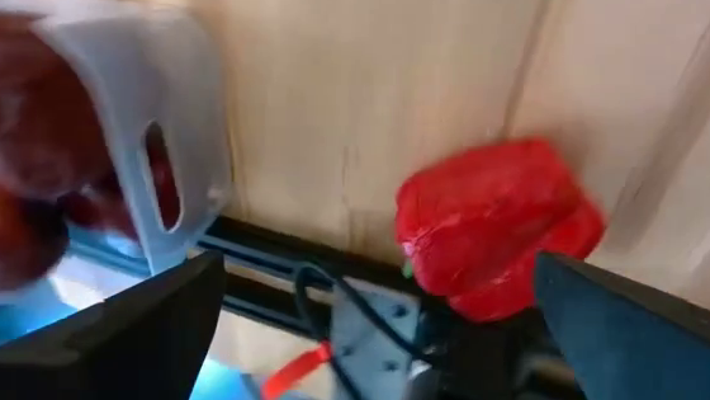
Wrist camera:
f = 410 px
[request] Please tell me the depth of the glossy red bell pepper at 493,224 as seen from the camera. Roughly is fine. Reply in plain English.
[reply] From where the picture was taken, the glossy red bell pepper at 493,224 is about 16 centimetres away.
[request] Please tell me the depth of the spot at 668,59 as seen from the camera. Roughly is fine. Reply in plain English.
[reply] From where the picture was taken, the spot at 668,59 is about 16 centimetres away.
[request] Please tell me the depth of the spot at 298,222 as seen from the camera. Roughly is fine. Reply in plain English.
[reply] From where the picture was taken, the spot at 298,222 is about 26 centimetres away.
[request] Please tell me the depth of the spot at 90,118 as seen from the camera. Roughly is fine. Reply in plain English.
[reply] From where the picture was taken, the spot at 90,118 is about 17 centimetres away.
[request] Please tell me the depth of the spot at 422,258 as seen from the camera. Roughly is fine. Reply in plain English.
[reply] From where the picture was taken, the spot at 422,258 is about 17 centimetres away.
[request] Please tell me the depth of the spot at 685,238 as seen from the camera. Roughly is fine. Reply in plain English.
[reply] From where the picture was taken, the spot at 685,238 is about 19 centimetres away.
